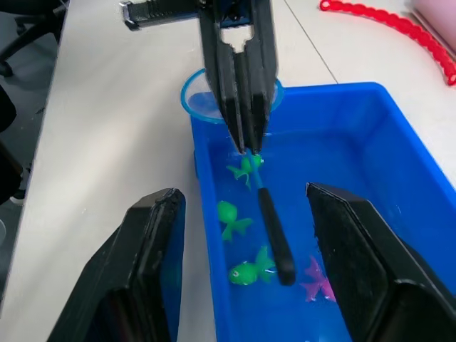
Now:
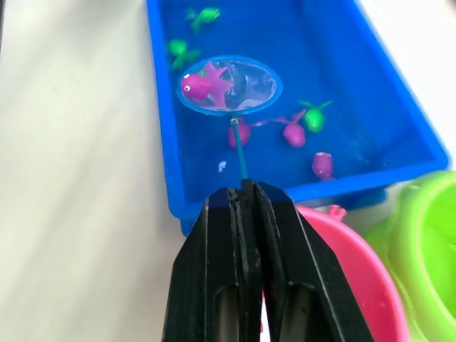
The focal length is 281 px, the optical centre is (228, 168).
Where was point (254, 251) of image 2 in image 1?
on the gripper
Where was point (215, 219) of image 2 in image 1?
on the gripper
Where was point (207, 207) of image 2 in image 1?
on the gripper
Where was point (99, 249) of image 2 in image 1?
out of view
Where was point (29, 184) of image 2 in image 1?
out of view
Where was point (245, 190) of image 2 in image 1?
on the gripper
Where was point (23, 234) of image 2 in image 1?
out of view
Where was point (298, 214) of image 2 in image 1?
on the gripper
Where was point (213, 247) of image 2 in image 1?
on the gripper
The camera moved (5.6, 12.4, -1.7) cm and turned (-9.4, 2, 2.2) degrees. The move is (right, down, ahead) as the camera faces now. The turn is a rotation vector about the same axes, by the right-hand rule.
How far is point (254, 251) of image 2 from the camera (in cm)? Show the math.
Match in image 1: it moves with the camera, so can't triangulate
Depth by eye ≈ 6.4 cm
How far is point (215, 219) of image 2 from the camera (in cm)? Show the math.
Match in image 1: it moves with the camera, so can't triangulate
Depth by eye ≈ 6.8 cm
